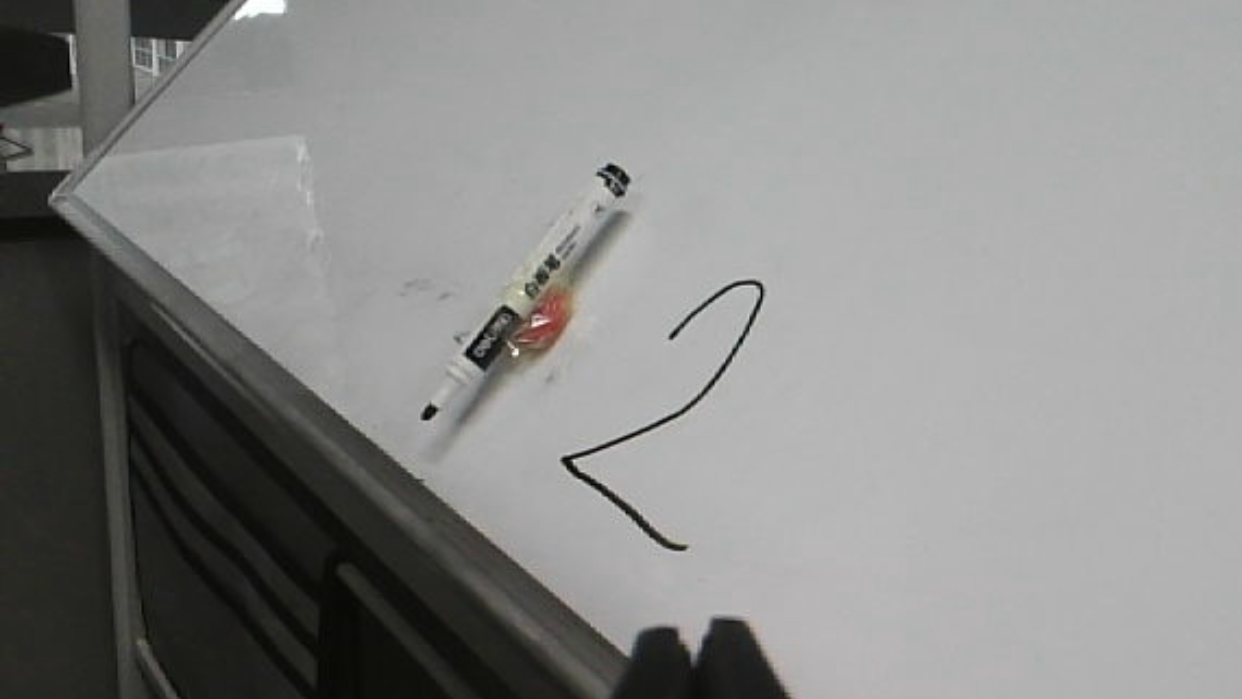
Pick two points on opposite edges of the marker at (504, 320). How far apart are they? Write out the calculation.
True size ≈ 13.4 cm
Edges: (432, 416), (620, 168)
Size in the image = √((620 − 432)² + (416 − 168)²) = 311 px
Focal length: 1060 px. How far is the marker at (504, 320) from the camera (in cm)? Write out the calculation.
Distance = focal length × true size / size in the image = 1060 × 13.4 / 311 = 45.7 cm
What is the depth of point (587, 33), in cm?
58.7
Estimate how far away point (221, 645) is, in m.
0.813
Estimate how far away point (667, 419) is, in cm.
40.7
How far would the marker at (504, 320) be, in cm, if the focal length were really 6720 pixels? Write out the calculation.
Distance = focal length × true size / size in the image = 6720 × 13.4 / 311 = 289.5 cm
